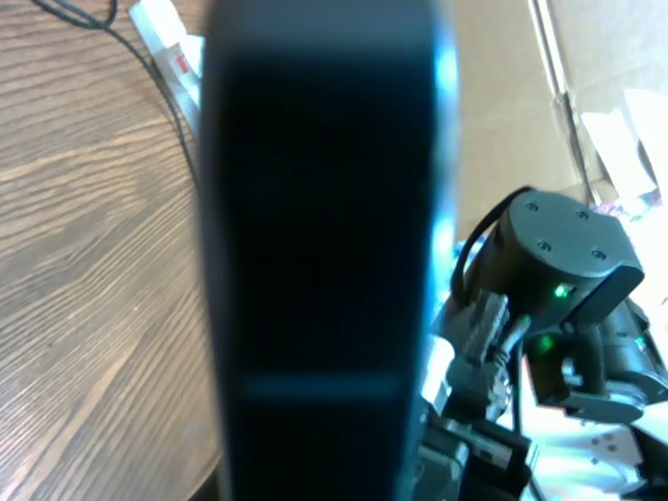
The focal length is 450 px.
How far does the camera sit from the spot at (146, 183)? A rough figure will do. 0.44 m
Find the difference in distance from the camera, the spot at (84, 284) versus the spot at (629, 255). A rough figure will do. 0.11 m
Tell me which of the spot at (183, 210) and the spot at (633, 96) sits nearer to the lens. the spot at (183, 210)
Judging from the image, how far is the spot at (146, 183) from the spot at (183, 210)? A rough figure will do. 0.05 m
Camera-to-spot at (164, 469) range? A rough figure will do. 0.36 m
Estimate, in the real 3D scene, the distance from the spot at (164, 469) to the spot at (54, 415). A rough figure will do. 0.11 m
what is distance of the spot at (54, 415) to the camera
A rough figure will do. 0.30 m
